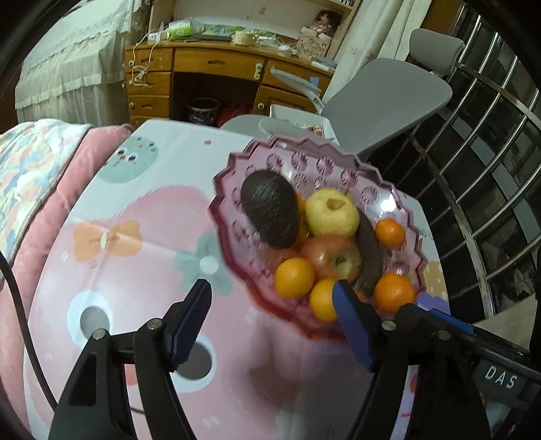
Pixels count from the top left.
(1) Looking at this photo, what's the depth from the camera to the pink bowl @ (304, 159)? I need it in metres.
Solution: 0.291 metres
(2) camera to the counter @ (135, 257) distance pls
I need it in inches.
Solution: 7.8 inches
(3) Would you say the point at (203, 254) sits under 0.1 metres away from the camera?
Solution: nope
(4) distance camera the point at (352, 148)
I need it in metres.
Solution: 0.531 metres
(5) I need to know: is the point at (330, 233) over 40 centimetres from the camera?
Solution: nope
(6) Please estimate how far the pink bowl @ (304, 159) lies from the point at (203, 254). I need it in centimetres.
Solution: 19.3 centimetres
